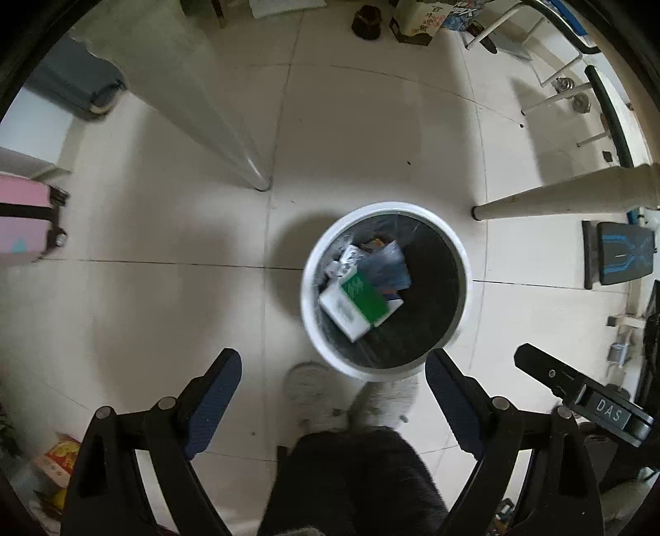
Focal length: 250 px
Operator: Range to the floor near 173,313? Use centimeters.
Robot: The camera sees the floor near 173,313 at a depth of 55.0cm.
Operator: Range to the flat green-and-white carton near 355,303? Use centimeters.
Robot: The camera sees the flat green-and-white carton near 355,303 at a depth of 38.3cm.
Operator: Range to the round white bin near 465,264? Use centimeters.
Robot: The camera sees the round white bin near 465,264 at a depth of 32.9cm.
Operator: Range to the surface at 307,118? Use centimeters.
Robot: The camera sees the surface at 307,118 at a depth of 54.4cm.
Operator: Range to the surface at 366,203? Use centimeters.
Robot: The camera sees the surface at 366,203 at a depth of 58.0cm.
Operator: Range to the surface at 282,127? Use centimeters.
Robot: The camera sees the surface at 282,127 at a depth of 54.0cm.
